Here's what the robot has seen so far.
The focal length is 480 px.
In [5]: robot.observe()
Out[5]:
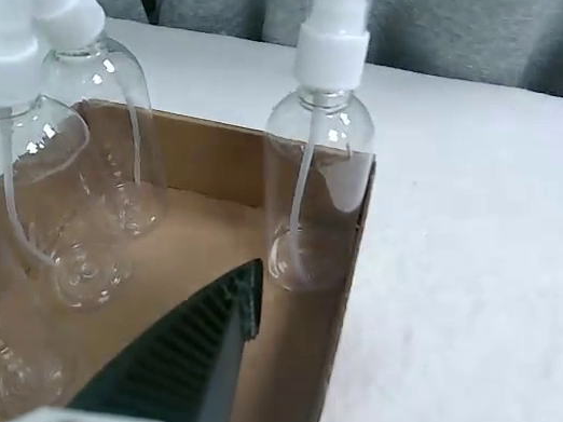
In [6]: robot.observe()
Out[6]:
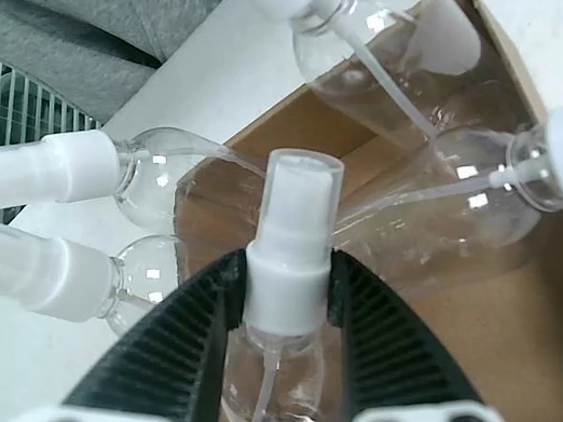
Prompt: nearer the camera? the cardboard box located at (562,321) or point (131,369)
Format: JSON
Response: {"value": "point (131,369)"}

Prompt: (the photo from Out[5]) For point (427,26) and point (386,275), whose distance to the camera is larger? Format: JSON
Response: {"value": "point (427,26)"}

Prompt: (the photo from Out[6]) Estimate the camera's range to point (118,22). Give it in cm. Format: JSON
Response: {"value_cm": 38.9}

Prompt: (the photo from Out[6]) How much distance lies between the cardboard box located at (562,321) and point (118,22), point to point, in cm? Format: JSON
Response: {"value_cm": 36.8}

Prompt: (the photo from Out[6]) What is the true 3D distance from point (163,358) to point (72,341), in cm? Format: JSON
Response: {"value_cm": 33.0}

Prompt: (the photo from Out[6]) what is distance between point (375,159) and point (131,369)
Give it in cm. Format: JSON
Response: {"value_cm": 16.9}

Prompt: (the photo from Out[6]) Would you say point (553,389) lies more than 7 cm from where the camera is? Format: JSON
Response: {"value": true}

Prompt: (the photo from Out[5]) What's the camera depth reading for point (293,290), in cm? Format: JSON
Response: {"value_cm": 25.6}

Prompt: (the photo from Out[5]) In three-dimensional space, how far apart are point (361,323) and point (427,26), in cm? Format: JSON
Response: {"value_cm": 24.7}

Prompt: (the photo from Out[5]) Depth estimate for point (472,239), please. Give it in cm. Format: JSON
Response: {"value_cm": 27.7}

